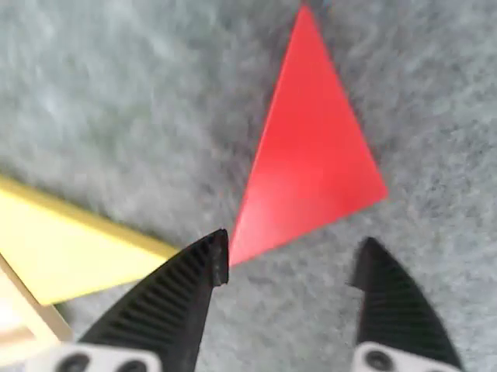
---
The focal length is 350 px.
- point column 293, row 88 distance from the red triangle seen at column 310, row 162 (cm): 3
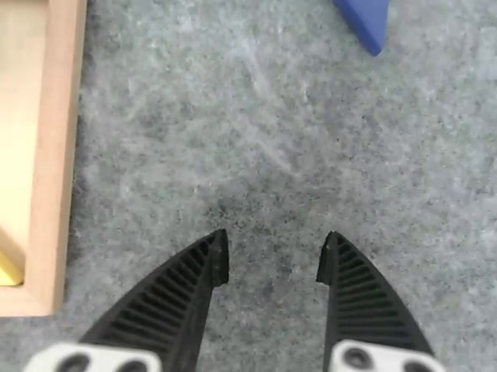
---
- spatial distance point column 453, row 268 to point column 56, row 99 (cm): 17
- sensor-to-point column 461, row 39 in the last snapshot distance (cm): 16
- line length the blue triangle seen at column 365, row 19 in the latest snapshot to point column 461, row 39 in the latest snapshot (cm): 5
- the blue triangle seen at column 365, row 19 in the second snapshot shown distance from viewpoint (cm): 14
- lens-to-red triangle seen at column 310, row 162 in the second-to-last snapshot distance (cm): 12
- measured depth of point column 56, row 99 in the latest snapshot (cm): 12
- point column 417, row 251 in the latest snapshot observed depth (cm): 15
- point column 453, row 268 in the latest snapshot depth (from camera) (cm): 15
